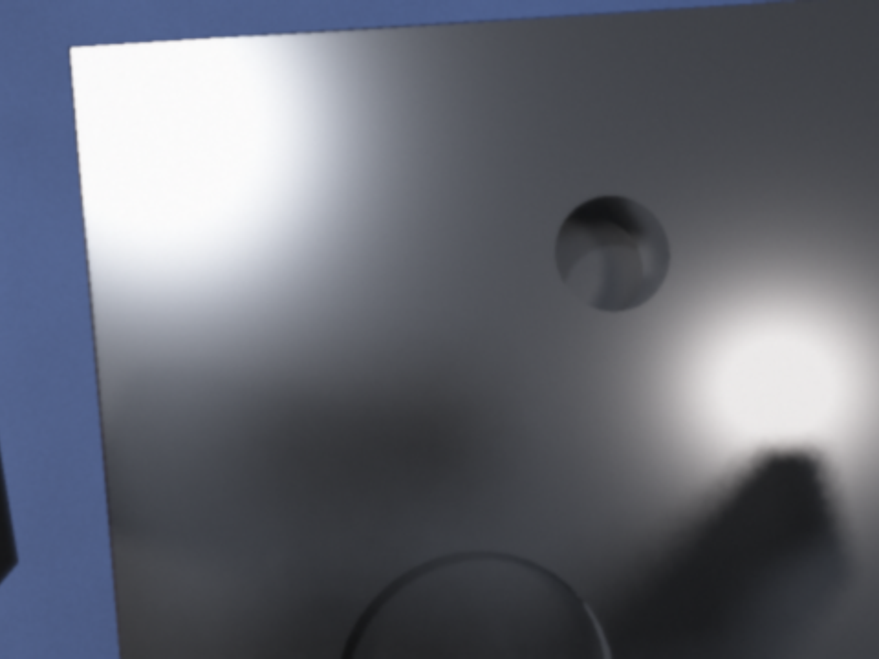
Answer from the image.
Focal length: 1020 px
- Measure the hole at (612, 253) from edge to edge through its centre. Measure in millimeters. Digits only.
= 16
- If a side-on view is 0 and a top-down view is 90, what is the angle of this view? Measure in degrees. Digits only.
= 83
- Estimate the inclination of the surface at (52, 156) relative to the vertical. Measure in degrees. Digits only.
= 90
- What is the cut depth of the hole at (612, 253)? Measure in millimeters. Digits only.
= 14
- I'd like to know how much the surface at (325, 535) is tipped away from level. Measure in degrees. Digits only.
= 0
